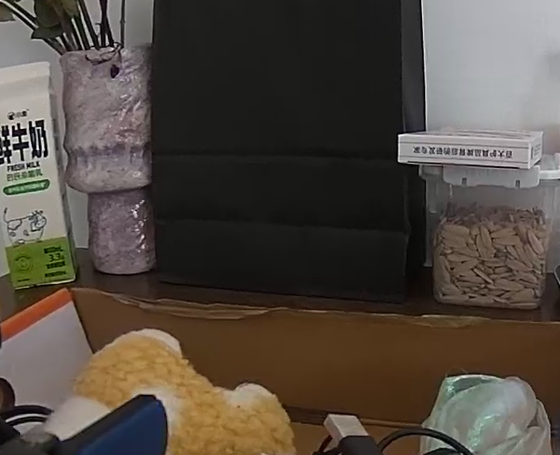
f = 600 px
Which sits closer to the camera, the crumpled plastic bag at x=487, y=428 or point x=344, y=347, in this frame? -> the crumpled plastic bag at x=487, y=428
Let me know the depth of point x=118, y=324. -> 37.6 centimetres
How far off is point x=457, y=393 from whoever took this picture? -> 25.5 centimetres
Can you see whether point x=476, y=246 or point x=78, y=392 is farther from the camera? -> point x=476, y=246
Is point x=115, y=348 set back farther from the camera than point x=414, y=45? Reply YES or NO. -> NO
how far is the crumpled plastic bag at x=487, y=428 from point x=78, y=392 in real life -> 16.8 centimetres
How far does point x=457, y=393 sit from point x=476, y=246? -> 24.8 centimetres
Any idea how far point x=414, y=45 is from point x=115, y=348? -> 37.6 centimetres
